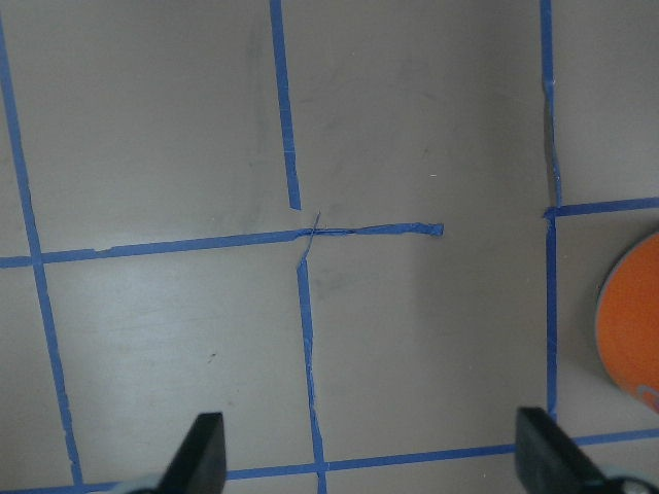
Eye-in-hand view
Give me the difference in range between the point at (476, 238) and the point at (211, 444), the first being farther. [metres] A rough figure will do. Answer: Subtracting the depth of the point at (211, 444) from that of the point at (476, 238) gives 0.32 m.
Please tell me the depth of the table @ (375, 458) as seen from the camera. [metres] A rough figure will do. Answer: The estimated depth of the table @ (375, 458) from the camera is 0.48 m.
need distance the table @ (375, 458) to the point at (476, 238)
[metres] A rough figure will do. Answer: The straight-line distance between the table @ (375, 458) and the point at (476, 238) is 0.24 m.
